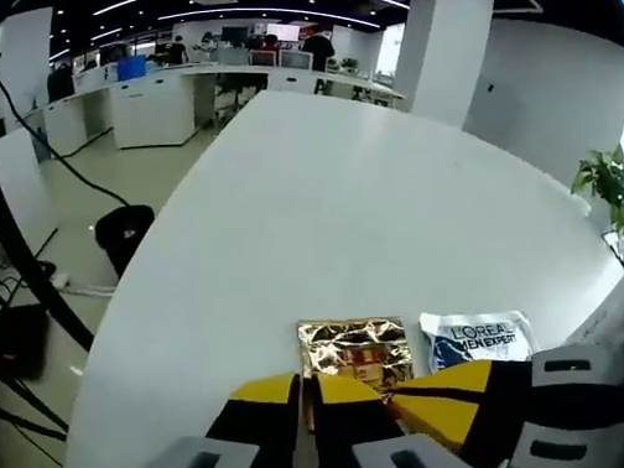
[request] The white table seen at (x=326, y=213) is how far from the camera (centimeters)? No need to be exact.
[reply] 24
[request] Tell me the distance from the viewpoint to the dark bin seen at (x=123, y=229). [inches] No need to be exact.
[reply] 36
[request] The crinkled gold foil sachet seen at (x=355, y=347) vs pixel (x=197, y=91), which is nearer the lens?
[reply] crinkled gold foil sachet seen at (x=355, y=347)
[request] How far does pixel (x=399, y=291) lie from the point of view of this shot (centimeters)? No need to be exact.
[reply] 18
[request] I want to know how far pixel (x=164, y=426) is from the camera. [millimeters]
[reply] 82
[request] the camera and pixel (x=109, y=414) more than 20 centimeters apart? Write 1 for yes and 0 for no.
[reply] 0
